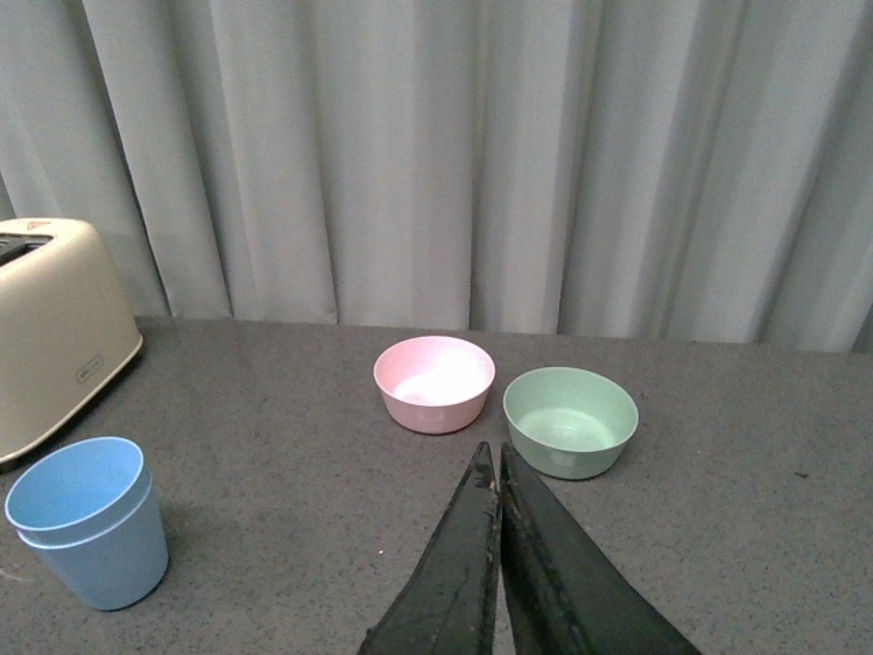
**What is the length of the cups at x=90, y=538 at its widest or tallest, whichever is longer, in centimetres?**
11.5 centimetres.

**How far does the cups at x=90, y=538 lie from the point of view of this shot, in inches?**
12.6 inches.

